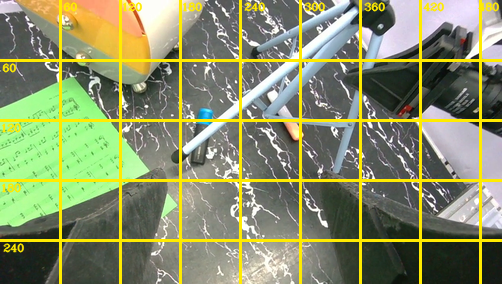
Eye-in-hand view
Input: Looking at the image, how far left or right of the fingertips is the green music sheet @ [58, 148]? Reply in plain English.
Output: Close to 11.6 in to the left.
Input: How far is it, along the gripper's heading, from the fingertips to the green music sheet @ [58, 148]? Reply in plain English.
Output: About 6.7 in along the axis.
